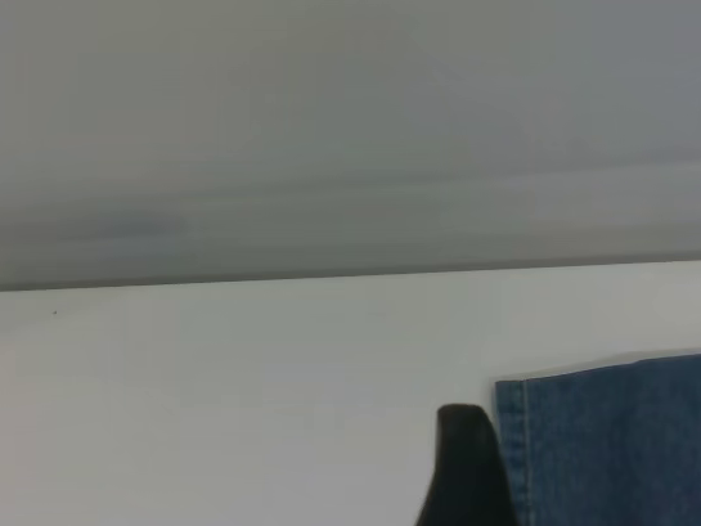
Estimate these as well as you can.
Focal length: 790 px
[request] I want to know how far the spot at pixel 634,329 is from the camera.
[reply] 510 mm
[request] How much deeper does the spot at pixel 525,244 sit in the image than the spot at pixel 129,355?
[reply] 84 mm
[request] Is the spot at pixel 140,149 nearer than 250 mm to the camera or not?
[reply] no
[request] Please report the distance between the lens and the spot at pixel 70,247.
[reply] 574 mm
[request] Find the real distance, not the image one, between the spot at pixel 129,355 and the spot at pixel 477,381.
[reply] 225 mm
